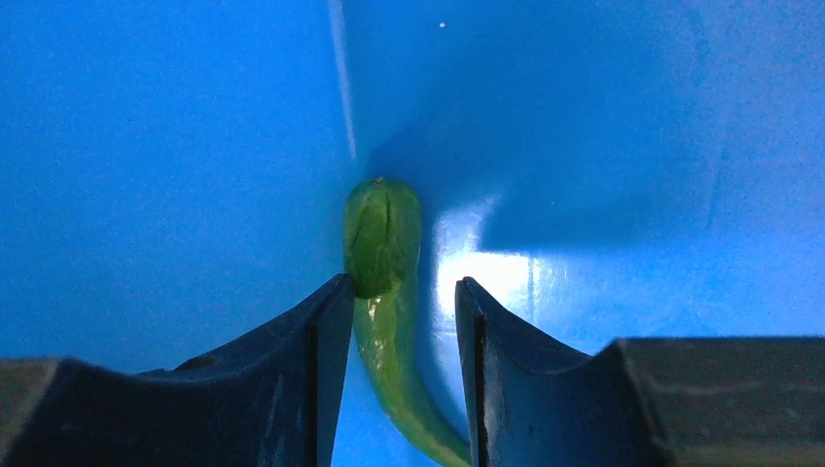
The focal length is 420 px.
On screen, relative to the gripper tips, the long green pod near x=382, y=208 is higher.
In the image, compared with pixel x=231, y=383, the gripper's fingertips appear higher.
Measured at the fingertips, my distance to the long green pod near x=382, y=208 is 29 millimetres.
